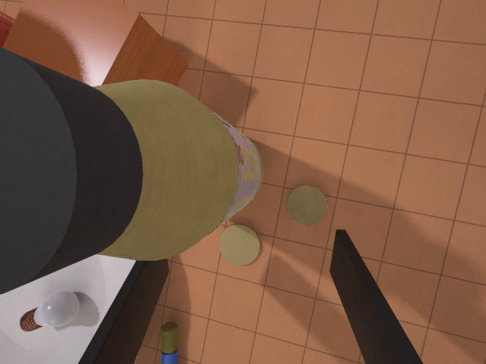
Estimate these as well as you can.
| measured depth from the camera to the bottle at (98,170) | 3.2 centimetres. |
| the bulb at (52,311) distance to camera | 14.8 centimetres. |
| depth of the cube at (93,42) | 10.6 centimetres. |
